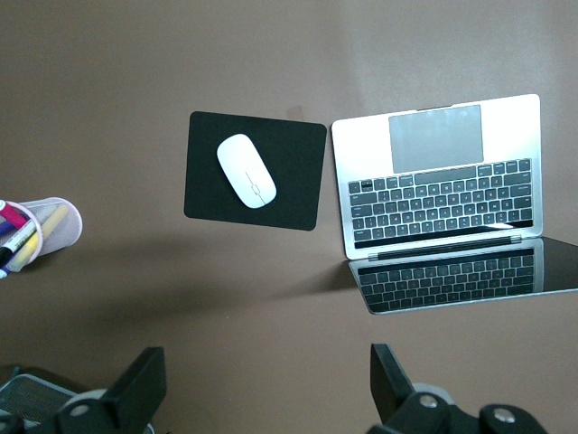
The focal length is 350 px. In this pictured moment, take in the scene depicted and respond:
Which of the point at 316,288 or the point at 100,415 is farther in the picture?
the point at 316,288

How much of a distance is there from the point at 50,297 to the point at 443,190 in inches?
25.73

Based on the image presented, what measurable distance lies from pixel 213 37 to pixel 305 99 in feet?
0.527

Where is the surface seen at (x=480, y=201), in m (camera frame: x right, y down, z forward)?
(0.284, -0.030, 0.525)

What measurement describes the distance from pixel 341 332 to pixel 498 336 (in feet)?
0.835

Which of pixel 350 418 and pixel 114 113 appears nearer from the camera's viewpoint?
pixel 114 113

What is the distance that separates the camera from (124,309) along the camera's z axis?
1.884 ft

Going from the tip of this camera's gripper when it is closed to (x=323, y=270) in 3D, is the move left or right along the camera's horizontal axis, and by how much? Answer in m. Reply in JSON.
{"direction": "right", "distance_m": 0.061}

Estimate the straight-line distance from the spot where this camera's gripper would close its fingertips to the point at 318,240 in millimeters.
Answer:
388

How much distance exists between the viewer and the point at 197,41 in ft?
1.667

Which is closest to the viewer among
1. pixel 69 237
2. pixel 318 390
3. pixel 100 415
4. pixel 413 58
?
pixel 100 415

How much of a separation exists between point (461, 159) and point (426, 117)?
0.080 meters

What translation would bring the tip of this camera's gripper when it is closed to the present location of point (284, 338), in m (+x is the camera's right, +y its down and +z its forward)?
(-0.001, 0.131, 0.409)

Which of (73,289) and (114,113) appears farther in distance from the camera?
(73,289)

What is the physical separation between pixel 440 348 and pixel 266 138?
1.431 feet

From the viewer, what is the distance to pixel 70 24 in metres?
0.510

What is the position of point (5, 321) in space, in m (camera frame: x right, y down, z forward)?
(-0.480, 0.169, 0.583)

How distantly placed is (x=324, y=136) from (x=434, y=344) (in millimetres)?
377

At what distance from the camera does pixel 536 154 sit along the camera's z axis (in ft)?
1.682

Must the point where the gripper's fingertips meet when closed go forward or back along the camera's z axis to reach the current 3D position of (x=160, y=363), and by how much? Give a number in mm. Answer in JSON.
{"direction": "back", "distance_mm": 19}

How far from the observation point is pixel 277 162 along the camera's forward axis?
530mm

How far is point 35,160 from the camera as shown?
1.774 ft

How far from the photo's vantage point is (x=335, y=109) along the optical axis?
51.7cm

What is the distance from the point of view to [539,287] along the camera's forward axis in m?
0.356

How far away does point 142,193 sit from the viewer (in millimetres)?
544

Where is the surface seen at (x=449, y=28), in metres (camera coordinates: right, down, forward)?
(0.225, -0.275, 0.496)

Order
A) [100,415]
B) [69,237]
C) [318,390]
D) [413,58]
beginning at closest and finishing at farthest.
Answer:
[100,415], [413,58], [69,237], [318,390]
